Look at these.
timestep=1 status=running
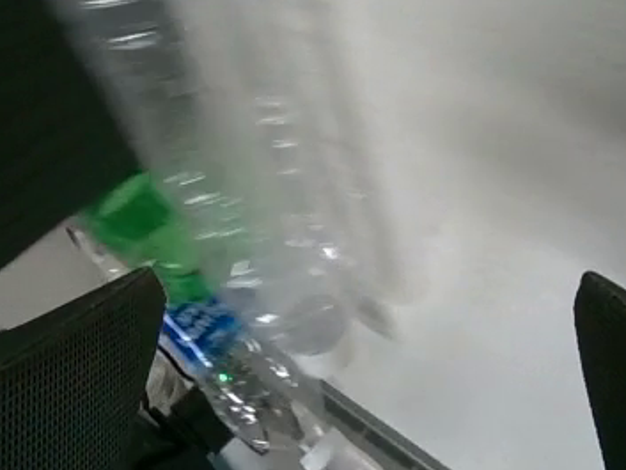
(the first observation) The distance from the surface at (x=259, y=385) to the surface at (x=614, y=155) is 0.357 m.
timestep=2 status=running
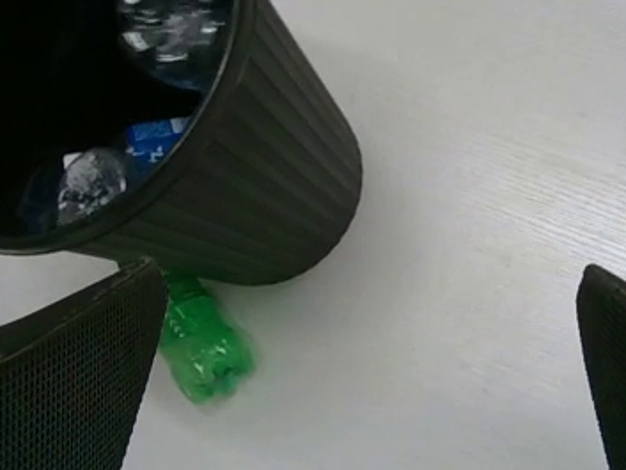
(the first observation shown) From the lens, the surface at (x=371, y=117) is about 0.250 m away.
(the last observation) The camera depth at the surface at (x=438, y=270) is 0.551 m.
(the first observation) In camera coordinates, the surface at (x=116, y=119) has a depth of 0.318 m.
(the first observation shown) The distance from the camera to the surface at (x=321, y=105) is 0.271 m.
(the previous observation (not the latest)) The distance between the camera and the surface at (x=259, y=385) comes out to 0.489 m.
